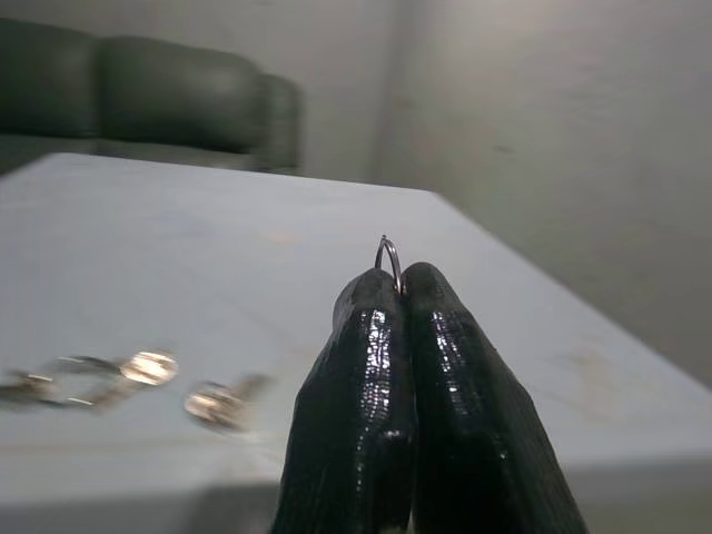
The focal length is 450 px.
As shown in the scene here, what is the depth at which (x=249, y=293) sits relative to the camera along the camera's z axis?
1.415ft

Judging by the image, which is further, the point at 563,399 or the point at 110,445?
the point at 563,399

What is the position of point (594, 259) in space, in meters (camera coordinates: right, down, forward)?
(0.453, -0.001, 0.849)

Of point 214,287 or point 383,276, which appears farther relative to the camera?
point 214,287

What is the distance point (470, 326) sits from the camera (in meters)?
0.07

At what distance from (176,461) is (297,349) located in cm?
12.9

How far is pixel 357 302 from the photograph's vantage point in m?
0.08

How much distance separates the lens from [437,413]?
62mm

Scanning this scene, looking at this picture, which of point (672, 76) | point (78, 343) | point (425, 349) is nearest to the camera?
point (425, 349)

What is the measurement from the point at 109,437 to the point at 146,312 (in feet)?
0.46

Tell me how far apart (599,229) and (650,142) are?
0.552 feet

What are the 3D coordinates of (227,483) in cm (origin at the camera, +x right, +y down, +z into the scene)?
(-6.5, 11.5, 23.4)

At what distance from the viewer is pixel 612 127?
832 millimetres

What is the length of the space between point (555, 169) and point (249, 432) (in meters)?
0.87

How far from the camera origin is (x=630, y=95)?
2.662ft

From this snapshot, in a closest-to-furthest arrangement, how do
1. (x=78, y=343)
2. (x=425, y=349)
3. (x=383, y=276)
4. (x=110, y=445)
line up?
(x=425, y=349), (x=383, y=276), (x=110, y=445), (x=78, y=343)

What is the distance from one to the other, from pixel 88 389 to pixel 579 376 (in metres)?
0.37

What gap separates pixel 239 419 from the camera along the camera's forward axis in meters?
0.28

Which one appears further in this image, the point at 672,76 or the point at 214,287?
the point at 672,76

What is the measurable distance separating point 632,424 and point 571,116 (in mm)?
735

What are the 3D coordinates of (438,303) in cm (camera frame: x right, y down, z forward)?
(1.5, 0.7, 7.8)

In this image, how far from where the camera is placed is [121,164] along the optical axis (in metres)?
0.93

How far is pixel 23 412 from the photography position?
0.836 feet
